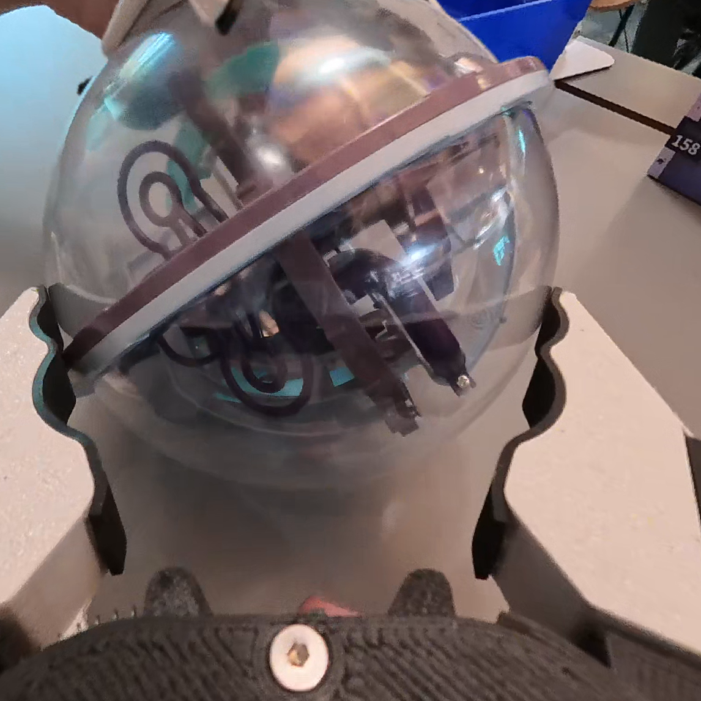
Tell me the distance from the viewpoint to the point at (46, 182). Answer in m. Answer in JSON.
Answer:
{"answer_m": 0.286}
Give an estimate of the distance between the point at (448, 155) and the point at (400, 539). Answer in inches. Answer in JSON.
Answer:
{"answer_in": 5.7}
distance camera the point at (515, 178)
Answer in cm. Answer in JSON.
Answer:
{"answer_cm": 11.1}
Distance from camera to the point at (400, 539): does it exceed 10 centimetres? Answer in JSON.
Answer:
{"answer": true}
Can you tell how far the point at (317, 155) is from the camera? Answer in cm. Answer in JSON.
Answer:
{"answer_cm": 8.7}
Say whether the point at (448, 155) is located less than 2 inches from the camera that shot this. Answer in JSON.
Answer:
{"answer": false}
